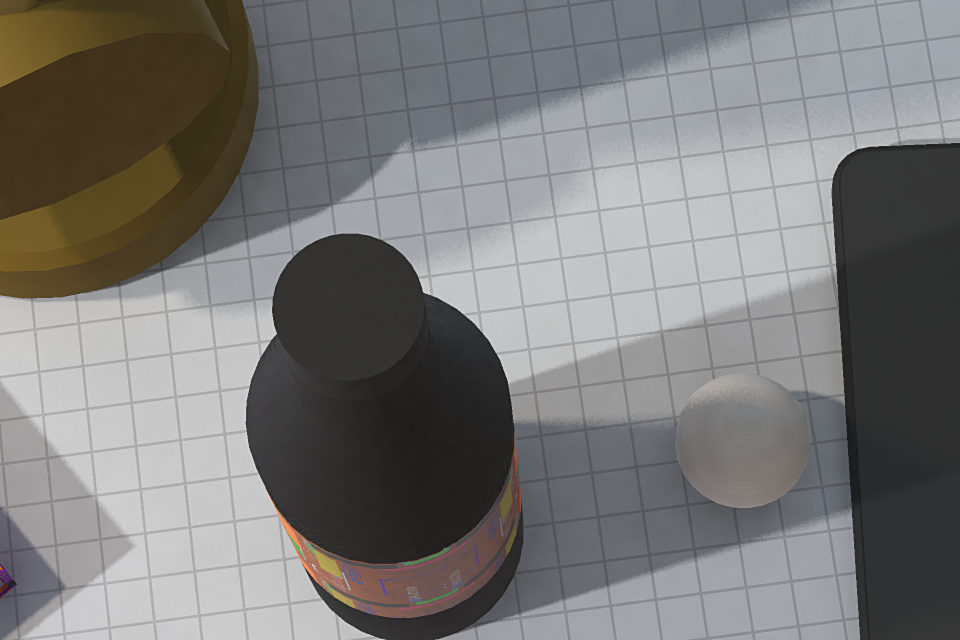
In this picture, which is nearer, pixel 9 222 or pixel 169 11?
pixel 169 11

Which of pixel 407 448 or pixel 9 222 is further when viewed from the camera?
pixel 9 222

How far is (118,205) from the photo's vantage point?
0.832 metres

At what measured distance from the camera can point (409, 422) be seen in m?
0.662

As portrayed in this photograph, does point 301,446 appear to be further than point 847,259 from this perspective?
No

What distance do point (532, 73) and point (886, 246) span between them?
10.9 centimetres

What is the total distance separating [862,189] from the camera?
2.804 feet

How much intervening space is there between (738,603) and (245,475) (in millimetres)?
136

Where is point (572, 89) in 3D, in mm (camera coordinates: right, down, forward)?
(26, -64, 873)

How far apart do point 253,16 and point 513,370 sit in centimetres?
12.5

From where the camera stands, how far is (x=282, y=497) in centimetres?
70.2

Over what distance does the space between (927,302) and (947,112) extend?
57 millimetres

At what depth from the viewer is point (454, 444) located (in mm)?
684

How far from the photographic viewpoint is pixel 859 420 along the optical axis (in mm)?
838

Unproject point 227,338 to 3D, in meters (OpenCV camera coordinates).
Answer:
(-0.069, 0.005, 0.858)

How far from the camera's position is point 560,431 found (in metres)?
0.849

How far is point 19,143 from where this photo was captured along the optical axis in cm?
76.2

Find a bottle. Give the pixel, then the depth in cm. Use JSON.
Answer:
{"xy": [386, 443], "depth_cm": 66.8}
